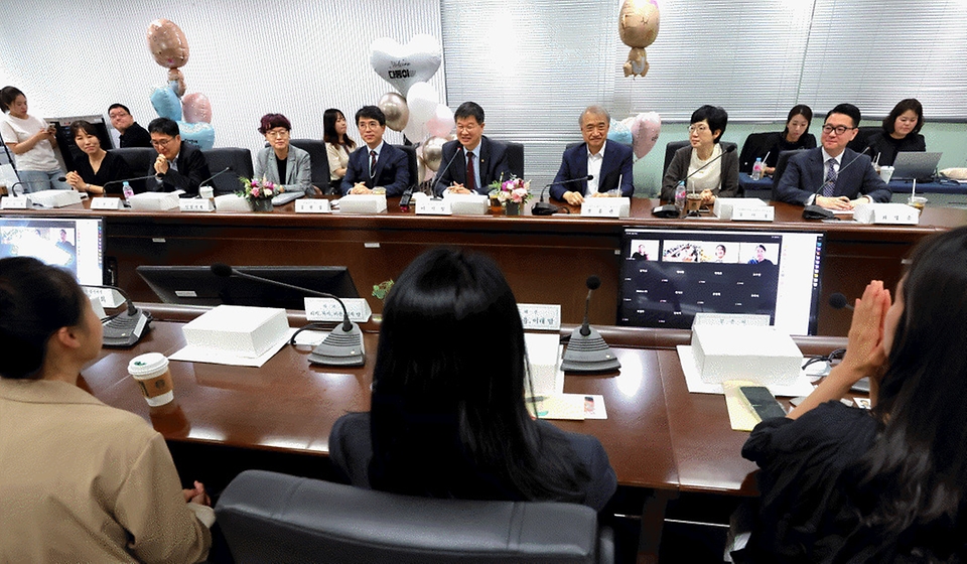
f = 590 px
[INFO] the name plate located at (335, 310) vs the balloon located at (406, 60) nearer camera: name plate
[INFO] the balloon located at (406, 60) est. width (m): 0.44
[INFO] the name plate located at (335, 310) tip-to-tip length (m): 0.16
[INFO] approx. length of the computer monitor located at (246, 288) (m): 0.53
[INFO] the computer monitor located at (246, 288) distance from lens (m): 1.45
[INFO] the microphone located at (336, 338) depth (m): 1.34
